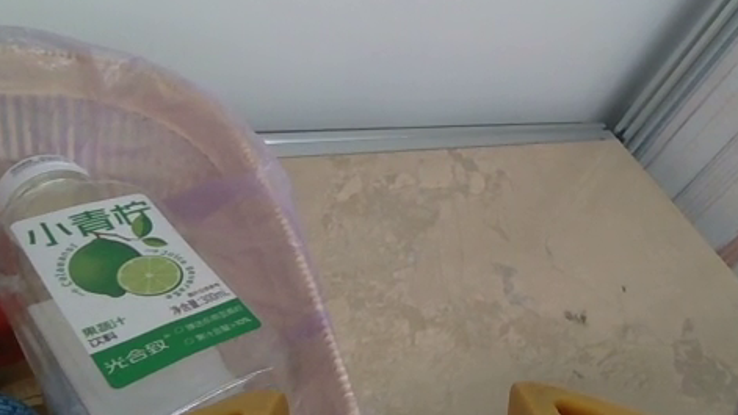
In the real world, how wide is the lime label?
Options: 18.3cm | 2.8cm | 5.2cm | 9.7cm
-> 5.2cm
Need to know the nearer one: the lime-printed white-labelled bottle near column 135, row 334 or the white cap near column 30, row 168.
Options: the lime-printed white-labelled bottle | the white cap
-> the lime-printed white-labelled bottle
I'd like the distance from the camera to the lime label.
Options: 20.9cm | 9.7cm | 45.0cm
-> 20.9cm
